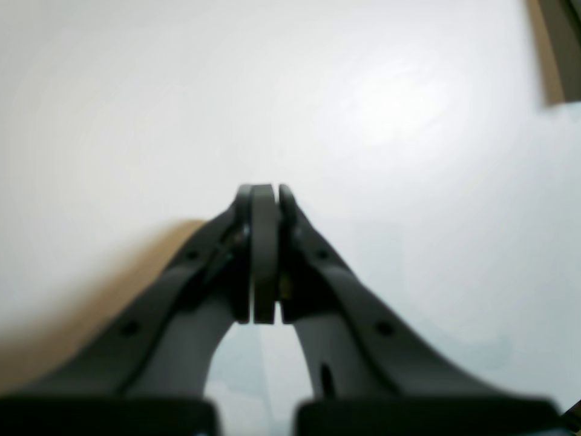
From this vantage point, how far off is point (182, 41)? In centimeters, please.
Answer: Somewhere near 13.5 centimeters.
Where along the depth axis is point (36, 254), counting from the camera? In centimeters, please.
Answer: About 12.7 centimeters.
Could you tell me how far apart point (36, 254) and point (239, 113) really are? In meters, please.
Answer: It comes to 0.104 meters.
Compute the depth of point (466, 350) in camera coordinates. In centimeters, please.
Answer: About 17.2 centimeters.
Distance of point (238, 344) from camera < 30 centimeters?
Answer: Yes
